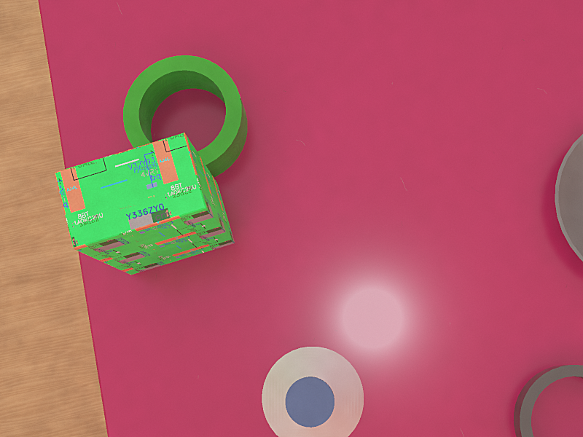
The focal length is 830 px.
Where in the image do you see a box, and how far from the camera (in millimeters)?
(144,206), 580 millimeters

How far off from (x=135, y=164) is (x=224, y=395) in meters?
0.239

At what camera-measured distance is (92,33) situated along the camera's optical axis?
30.89 inches

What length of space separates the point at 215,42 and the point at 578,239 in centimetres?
37.3

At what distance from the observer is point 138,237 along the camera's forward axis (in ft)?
1.985

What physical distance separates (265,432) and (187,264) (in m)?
0.162

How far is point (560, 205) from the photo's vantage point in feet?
2.331

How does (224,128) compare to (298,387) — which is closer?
(298,387)

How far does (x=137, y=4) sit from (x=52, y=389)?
792 mm

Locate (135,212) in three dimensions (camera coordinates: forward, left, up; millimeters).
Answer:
(580, 109, 4)

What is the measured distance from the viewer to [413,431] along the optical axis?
70.5 centimetres

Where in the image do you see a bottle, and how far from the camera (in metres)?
(312, 395), 0.503 metres

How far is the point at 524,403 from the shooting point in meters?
0.681

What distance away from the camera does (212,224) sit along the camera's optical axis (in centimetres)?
63.7

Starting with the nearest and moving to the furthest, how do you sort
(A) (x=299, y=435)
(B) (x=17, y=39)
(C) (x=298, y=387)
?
(C) (x=298, y=387) < (A) (x=299, y=435) < (B) (x=17, y=39)

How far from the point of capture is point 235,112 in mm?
713

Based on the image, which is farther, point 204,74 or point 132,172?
point 204,74

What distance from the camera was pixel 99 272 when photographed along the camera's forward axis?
74.4 centimetres

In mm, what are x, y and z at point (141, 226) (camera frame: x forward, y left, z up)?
(578, 104, -5)
